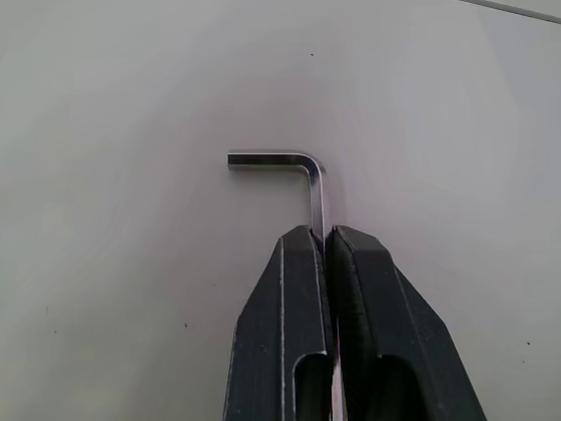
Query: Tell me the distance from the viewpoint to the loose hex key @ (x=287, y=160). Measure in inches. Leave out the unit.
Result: 4.6
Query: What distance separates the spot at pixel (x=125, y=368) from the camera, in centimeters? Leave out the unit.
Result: 9.3
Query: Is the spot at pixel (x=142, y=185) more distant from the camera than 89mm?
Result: Yes
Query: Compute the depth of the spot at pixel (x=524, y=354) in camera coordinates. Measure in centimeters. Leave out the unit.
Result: 9.8
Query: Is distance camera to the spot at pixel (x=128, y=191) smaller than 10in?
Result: Yes
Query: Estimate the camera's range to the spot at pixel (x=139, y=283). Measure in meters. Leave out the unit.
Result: 0.102
